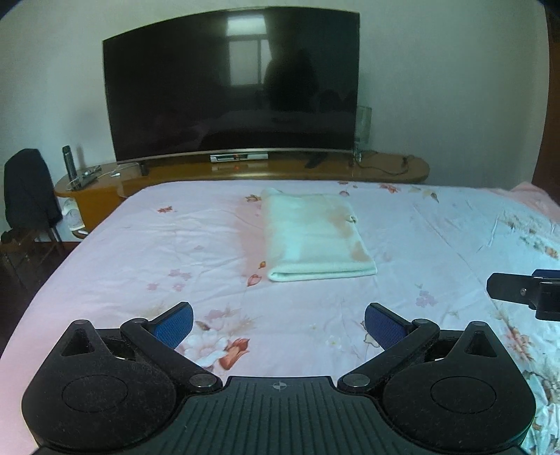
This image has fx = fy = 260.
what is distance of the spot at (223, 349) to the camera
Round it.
0.29 m
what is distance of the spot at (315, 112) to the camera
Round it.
1.03 m
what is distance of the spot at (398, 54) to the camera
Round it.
1.02 m
